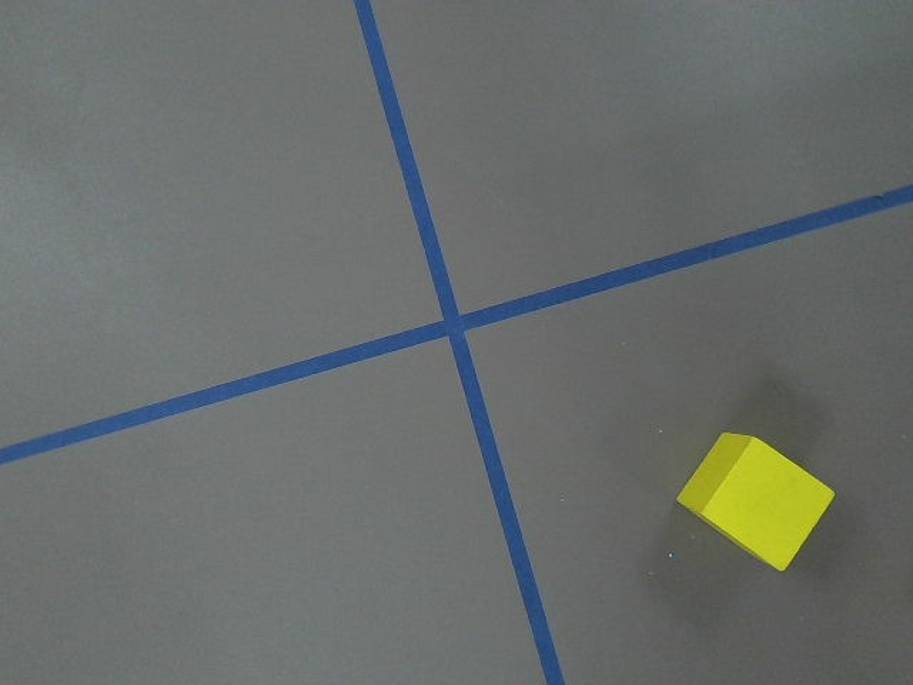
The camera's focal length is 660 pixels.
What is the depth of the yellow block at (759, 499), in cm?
33.5
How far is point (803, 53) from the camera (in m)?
0.406
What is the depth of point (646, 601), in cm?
38.2
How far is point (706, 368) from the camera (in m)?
0.391
